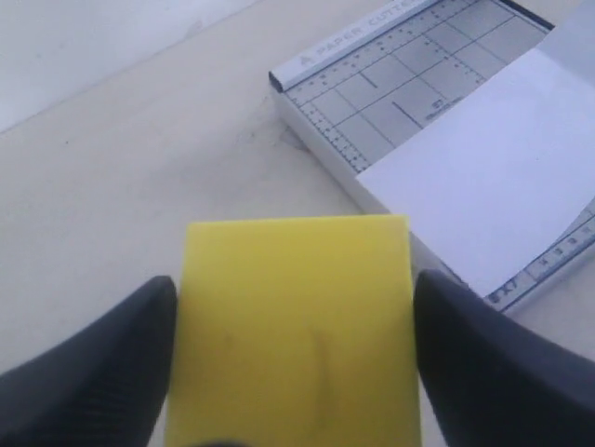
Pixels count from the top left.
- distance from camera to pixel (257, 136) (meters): 0.356
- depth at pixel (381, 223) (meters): 0.118
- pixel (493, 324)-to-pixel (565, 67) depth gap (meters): 0.206
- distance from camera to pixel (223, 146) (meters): 0.356
